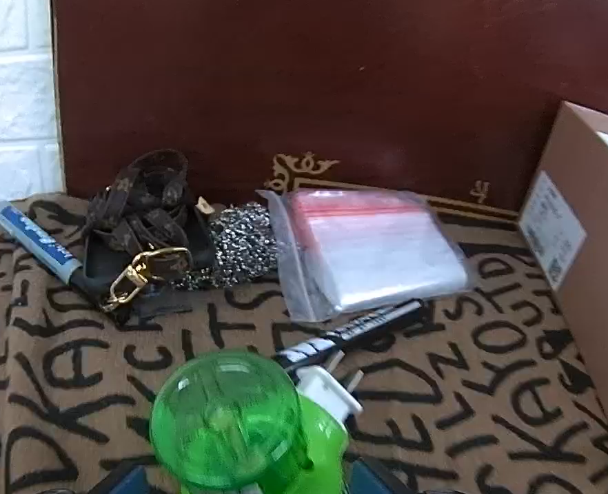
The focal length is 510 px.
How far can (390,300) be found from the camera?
29.7 centimetres

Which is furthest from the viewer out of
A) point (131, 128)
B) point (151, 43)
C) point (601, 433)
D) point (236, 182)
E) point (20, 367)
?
point (236, 182)

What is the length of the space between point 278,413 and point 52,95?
12.17 inches

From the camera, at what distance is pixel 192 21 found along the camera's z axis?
0.308 m

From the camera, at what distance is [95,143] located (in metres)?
0.347

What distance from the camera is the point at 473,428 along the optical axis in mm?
238

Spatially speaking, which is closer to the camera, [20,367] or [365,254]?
[20,367]

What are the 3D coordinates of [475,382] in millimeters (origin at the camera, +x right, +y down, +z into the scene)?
(95, 70, 264)

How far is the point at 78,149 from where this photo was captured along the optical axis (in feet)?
1.141

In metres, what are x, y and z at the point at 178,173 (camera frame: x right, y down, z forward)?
(-0.082, -0.050, 0.337)

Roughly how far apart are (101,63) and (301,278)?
197 mm

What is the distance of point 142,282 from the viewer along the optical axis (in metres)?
0.238

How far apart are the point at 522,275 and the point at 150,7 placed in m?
0.313

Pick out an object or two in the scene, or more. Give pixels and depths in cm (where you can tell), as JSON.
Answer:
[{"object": "dark headboard", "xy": [301, 51], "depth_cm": 32.6}, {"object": "blue marker", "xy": [39, 240], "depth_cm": 28.0}, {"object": "metal scourer", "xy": [242, 244], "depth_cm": 28.8}, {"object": "brown strap", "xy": [143, 223]}]

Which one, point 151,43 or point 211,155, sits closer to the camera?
point 151,43

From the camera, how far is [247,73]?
0.332 meters

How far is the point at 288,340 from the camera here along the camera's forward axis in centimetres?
26.6

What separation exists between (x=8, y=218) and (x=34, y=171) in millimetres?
83
